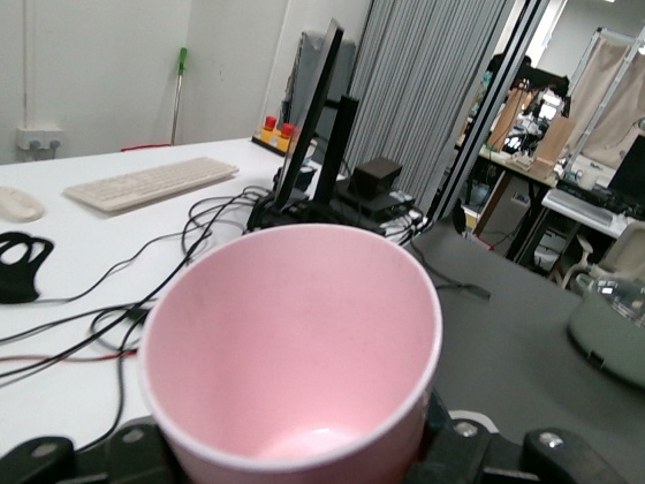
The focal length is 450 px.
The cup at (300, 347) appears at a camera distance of 0.16 m.
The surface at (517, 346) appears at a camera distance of 0.91 m.
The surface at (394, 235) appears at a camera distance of 1.21 m.
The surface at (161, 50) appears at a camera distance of 2.39 m.
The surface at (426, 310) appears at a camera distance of 0.11 m.
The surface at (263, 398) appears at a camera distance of 0.16 m.
